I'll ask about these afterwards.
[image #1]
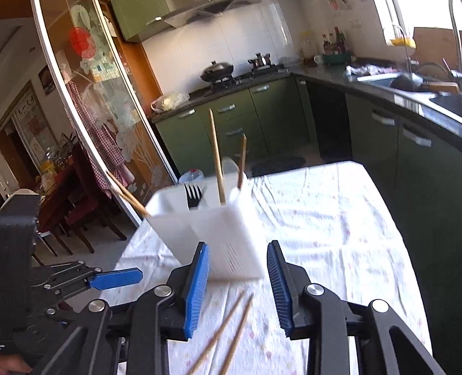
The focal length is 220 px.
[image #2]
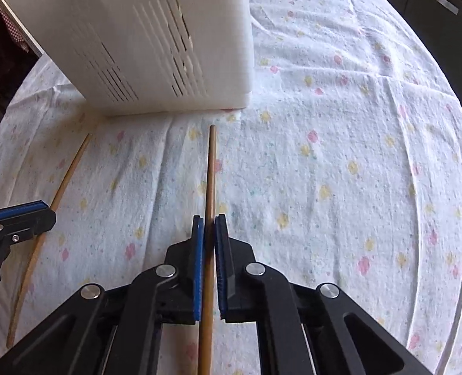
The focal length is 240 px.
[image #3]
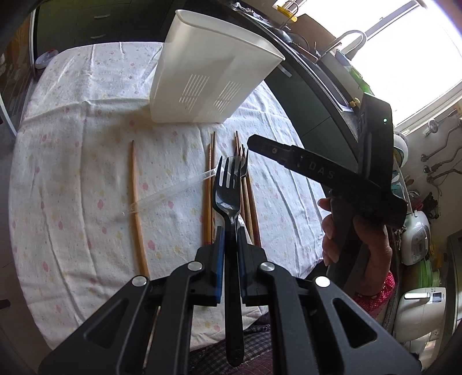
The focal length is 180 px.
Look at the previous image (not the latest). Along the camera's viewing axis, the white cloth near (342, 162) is 14.5cm out.
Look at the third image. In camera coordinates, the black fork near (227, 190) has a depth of 15.0cm.
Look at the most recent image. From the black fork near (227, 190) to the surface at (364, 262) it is 15.7cm.
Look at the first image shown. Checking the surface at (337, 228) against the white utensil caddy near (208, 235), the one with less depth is the white utensil caddy near (208, 235).
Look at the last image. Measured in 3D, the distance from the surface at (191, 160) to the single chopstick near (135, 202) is 9.5cm.
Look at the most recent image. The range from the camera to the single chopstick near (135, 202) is 18.5cm.
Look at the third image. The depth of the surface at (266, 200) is 28.7cm.
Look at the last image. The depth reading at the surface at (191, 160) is 24.1cm.
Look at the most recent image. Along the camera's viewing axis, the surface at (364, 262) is 12.9cm out.
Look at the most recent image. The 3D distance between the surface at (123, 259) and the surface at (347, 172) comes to 22.6cm.
